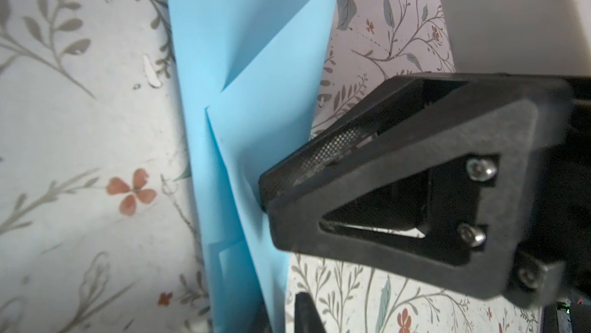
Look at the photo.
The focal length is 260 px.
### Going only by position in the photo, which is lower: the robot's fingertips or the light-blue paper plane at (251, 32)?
the robot's fingertips

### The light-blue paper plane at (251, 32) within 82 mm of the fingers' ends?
no

